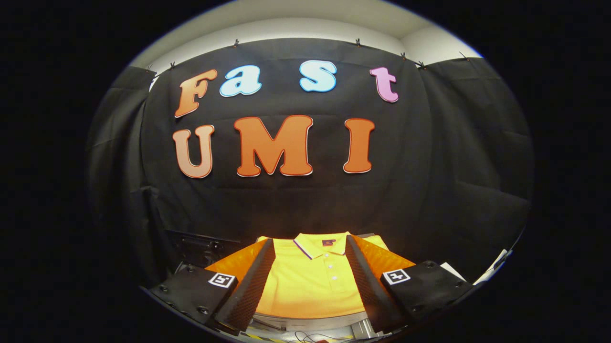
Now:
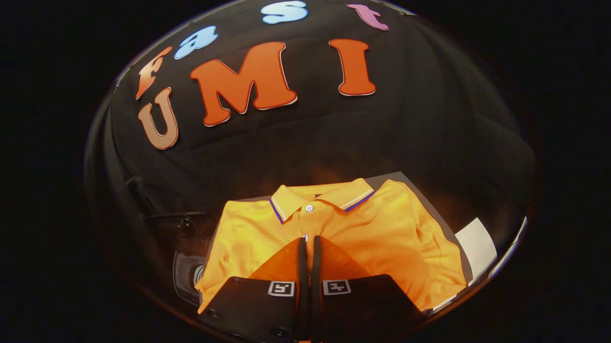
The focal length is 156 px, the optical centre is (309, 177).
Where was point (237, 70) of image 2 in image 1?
[273, 136]
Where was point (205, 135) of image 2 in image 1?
[234, 180]
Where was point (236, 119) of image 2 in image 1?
[263, 177]
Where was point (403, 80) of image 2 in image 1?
[393, 159]
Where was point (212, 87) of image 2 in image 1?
[251, 144]
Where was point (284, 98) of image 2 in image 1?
[302, 170]
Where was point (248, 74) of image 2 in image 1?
[281, 142]
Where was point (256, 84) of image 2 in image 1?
[285, 153]
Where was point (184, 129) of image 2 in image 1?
[217, 169]
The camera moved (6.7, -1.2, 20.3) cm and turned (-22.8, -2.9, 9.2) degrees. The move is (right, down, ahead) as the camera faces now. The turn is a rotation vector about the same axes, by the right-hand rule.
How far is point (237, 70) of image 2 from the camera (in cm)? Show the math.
Match in image 1: (273, 136)
Lens distortion: too large to triangulate
Depth ~ 38.5 cm
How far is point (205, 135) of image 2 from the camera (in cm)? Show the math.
Match in image 1: (234, 180)
Lens distortion: too large to triangulate
Depth ~ 53.0 cm
